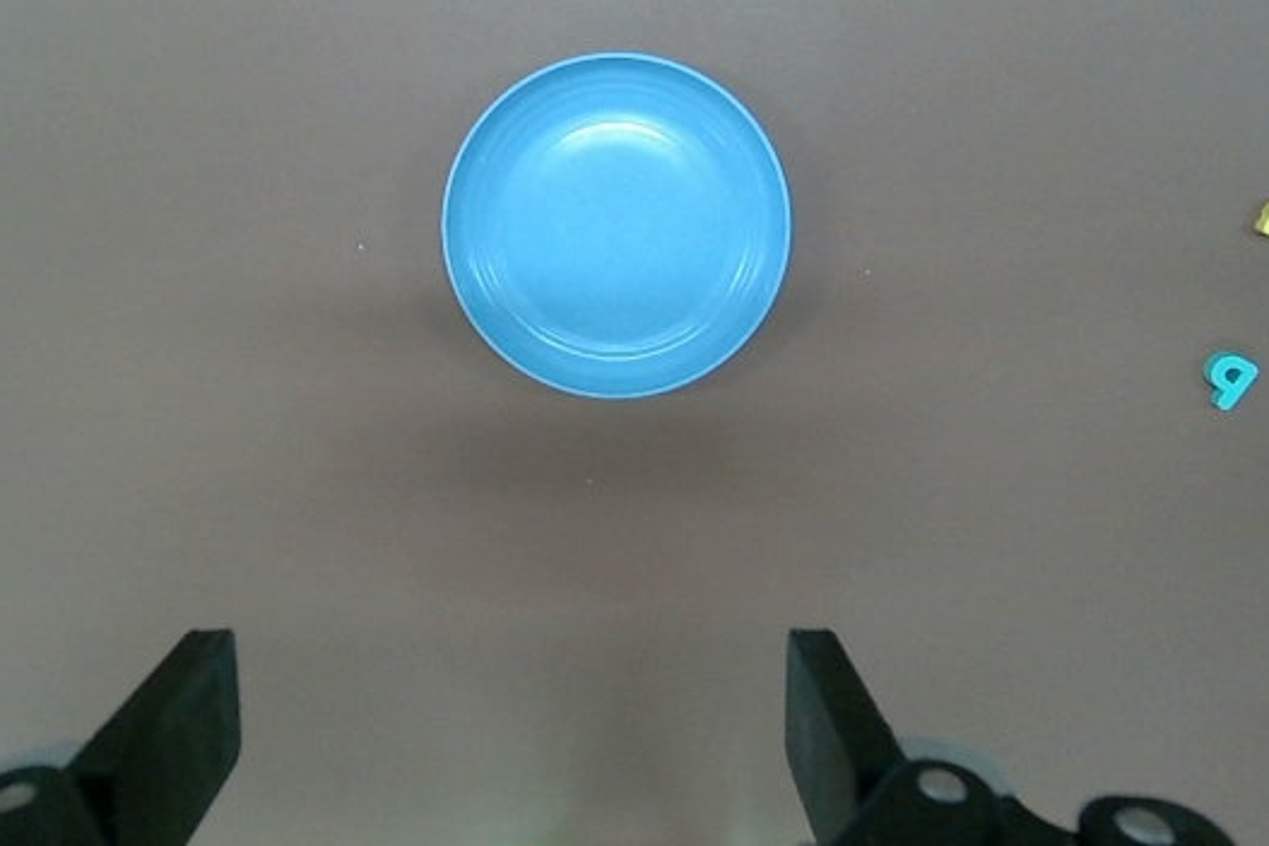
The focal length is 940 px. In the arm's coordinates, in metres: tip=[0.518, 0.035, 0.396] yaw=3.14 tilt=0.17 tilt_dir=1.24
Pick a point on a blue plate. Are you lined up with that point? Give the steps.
Blue plate: at (615, 227)
Going straight down, the gripper lands at: (592, 237)
Gap right in the image ~ 0.014 m
Gap up in the image ~ 0.006 m
Image right, in the arm's axes = (cos(yaw), sin(yaw)) = (cos(3.14), sin(3.14)) = (-1.000, 0.002)
Image up, in the arm's axes = (-sin(yaw), cos(yaw)) = (-0.002, -1.000)
Move = gap right * image right + gap up * image up = 0.014 * (-1.000, 0.002) + 0.006 * (-0.002, -1.000) = (-0.014, -0.006) m
New position = tip + move = (0.518, 0.035) + (-0.014, -0.006) = (0.504, 0.029) m
Length of the move = sqrt((-0.014)**2 + (-0.006)**2) = 0.015 m
Lined up (within 0.02 m)? 0.015 < 0.02, so yes
